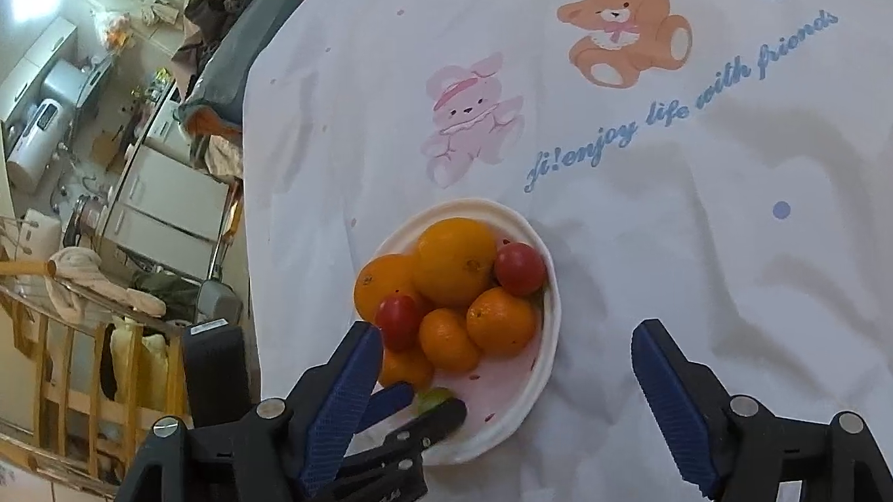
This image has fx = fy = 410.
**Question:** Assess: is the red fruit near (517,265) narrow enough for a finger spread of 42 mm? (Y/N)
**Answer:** Y

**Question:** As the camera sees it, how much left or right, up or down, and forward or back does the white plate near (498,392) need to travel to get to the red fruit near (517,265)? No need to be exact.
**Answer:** right 11 mm; up 86 mm; back 10 mm

